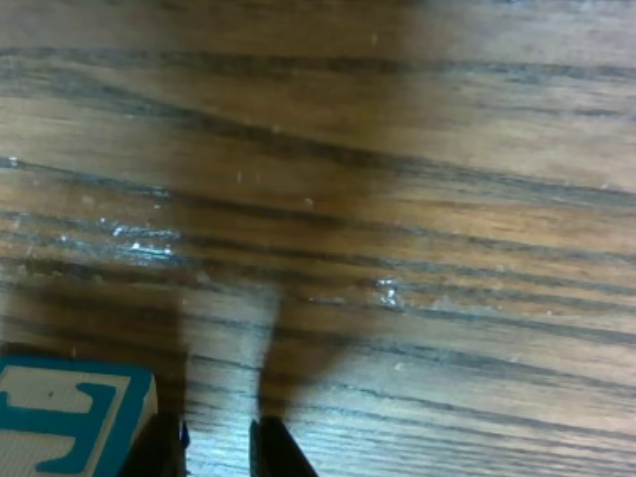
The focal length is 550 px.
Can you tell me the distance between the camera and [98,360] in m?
0.091

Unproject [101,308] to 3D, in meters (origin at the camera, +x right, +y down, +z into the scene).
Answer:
(-0.036, 0.012, 0.086)

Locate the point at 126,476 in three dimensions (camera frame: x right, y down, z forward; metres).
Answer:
(-0.025, 0.032, 0.069)

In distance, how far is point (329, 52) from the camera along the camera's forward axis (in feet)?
0.226

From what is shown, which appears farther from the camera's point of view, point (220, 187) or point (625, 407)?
point (625, 407)

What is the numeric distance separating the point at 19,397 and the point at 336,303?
0.054 metres

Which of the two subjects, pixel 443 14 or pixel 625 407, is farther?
pixel 625 407

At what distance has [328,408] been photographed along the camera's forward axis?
97 mm

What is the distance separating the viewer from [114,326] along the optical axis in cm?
8.8

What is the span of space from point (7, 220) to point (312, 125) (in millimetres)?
49

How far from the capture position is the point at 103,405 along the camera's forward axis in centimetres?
8.3

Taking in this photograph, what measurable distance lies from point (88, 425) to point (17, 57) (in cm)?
5.5

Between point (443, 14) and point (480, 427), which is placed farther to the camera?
point (480, 427)

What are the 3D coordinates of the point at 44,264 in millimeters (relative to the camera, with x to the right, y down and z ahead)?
(-44, 4, 82)

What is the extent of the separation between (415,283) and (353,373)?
0.020 meters

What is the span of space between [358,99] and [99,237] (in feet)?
0.141

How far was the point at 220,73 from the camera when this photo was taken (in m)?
0.069

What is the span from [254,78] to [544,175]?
1.59 inches

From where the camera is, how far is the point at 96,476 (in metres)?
0.072

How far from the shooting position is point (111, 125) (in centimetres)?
7.2

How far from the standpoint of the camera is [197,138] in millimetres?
73
